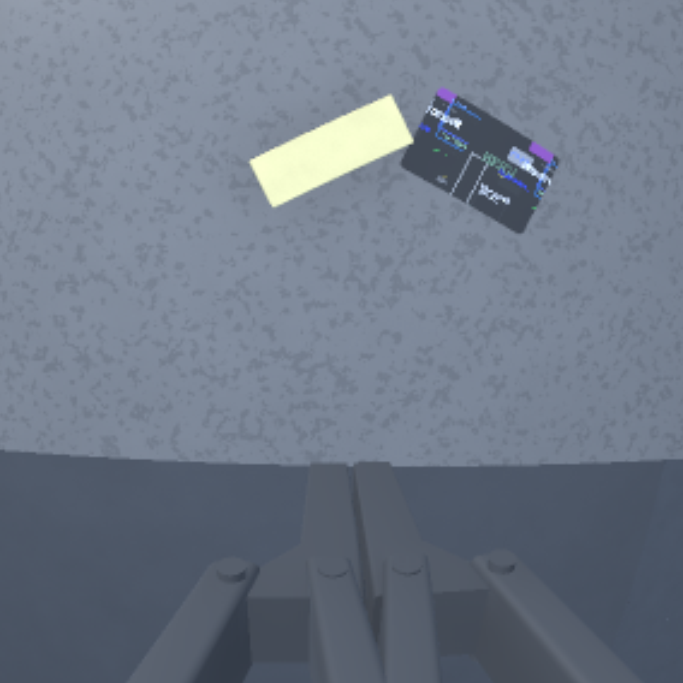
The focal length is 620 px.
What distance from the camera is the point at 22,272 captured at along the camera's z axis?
34.6 centimetres

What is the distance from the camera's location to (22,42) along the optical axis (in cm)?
30.6

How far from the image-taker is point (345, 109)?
335 millimetres

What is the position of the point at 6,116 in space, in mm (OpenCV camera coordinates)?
(-201, -138, 318)

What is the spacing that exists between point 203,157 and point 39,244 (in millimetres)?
115

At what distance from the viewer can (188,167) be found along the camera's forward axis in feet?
1.11

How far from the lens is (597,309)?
37.9 cm

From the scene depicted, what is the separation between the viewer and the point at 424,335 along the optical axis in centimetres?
37.6

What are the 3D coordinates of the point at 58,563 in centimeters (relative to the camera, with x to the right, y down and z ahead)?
(-21.1, 16.9, 41.0)

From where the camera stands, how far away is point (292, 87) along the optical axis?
329 millimetres

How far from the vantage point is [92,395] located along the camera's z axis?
0.37 m
